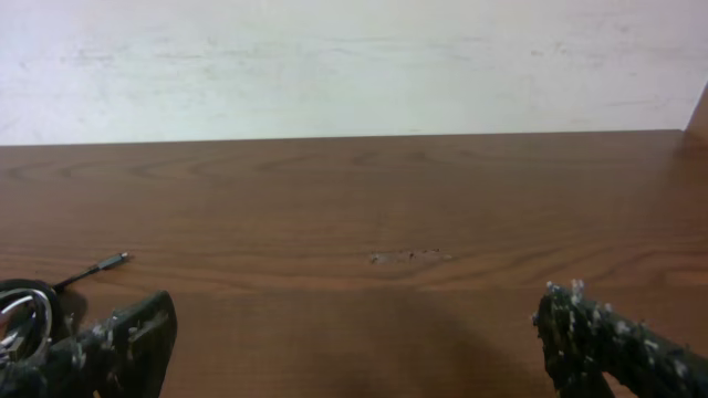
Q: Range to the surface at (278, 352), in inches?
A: 10.7 in
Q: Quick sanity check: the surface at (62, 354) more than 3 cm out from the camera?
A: Yes
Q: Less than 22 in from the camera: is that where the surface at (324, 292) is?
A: Yes
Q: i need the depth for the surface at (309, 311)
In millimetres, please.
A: 302 mm
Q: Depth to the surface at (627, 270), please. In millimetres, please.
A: 330 mm
